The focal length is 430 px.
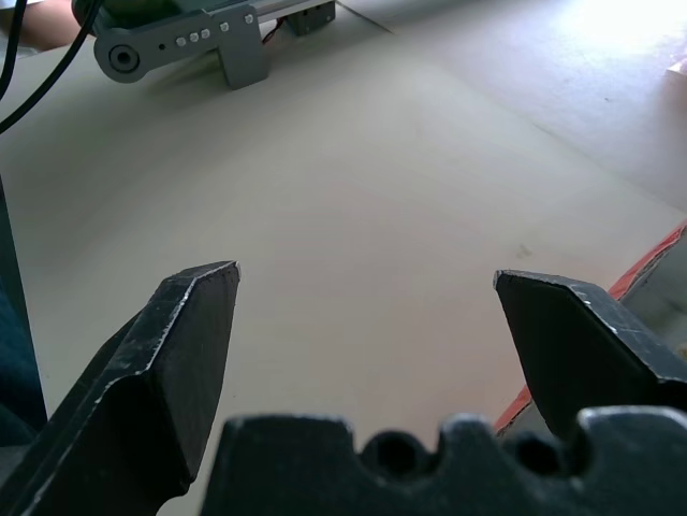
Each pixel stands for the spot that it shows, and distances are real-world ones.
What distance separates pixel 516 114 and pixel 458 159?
0.08 m

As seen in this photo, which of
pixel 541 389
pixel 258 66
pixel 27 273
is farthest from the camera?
pixel 258 66

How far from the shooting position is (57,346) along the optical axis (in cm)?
21.1

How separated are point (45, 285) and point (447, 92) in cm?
32.6

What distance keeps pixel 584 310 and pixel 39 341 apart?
245 millimetres

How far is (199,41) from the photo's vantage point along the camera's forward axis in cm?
31.9

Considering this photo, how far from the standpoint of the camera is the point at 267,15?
0.34m

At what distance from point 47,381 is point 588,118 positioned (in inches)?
15.62

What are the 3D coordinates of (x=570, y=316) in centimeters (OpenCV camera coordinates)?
(4.0, 1.0, 7.2)

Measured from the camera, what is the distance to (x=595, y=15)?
0.44 meters

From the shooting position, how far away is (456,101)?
353mm

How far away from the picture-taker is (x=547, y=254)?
9.60 inches

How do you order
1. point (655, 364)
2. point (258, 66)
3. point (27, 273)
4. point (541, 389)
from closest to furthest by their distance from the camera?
point (655, 364)
point (541, 389)
point (27, 273)
point (258, 66)

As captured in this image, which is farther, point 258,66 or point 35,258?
point 258,66

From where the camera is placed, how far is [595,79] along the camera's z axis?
36.4 centimetres

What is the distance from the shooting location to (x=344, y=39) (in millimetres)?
419

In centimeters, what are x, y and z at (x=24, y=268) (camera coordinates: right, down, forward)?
(-18.6, 0.7, 24.8)

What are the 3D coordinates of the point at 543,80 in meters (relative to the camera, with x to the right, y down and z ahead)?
(0.178, -0.154, 0.366)

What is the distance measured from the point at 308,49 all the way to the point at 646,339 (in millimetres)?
411

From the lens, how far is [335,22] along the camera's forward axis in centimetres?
44.2

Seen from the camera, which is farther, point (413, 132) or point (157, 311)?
point (413, 132)

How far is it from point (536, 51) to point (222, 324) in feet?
1.41

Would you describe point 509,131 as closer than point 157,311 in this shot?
No
